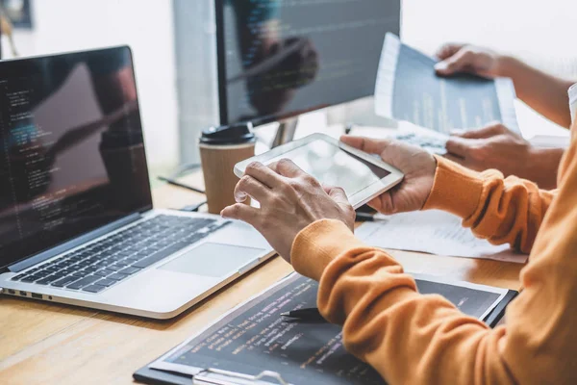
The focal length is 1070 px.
Please tell me the depth of the white tablet seen at (x=335, y=166) as seen from the camera. (Unit: cm)
Answer:
about 117.3 centimeters
Okay, and how long is the coffee cup seen at (x=224, y=161) in cm?
Answer:
about 11.3 centimeters
As seen in the photo, which lies farther from the camera: the coffee cup seen at (x=224, y=161) or the sleeve cuff seen at (x=320, y=246)?
Answer:
the coffee cup
Looking at this photo, what's the depth of the laptop keyboard seen at (x=121, y=253) in cm?
Answer:
about 116.8 centimeters
